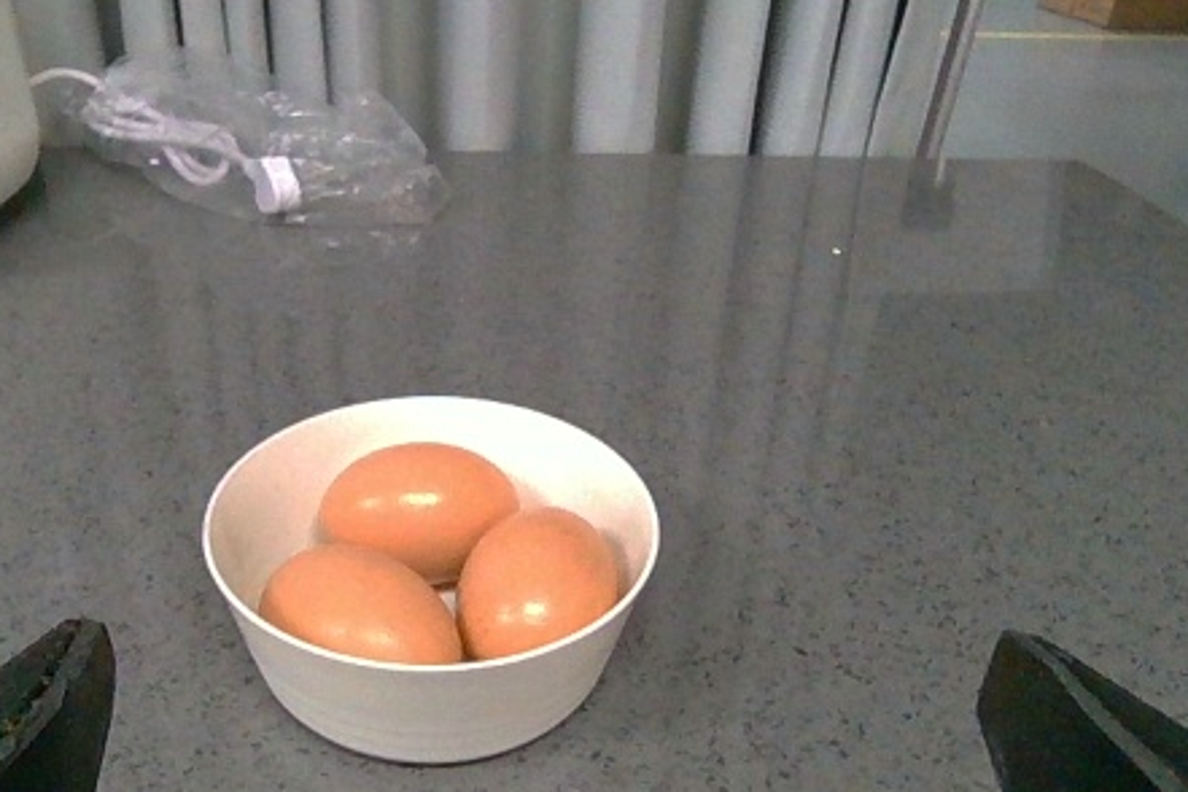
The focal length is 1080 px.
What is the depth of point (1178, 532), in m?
0.356
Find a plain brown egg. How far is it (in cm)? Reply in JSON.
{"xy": [354, 602], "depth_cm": 25.9}
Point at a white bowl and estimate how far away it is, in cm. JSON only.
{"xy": [383, 709], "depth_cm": 24.7}
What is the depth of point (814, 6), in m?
0.679
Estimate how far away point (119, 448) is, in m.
0.395
